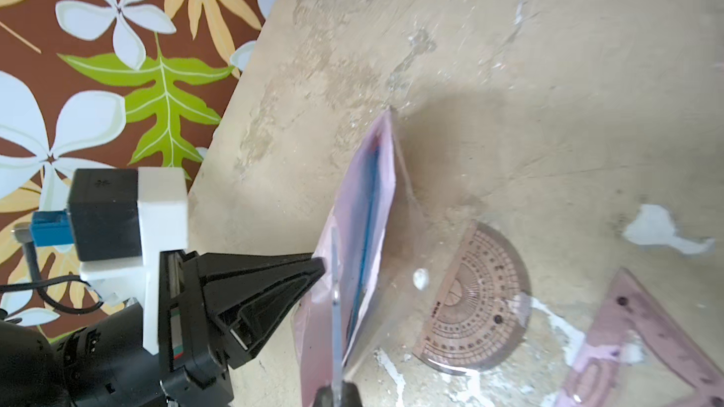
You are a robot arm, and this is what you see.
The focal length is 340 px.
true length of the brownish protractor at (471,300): 8.6 cm.
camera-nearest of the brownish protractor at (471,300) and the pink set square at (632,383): The pink set square.
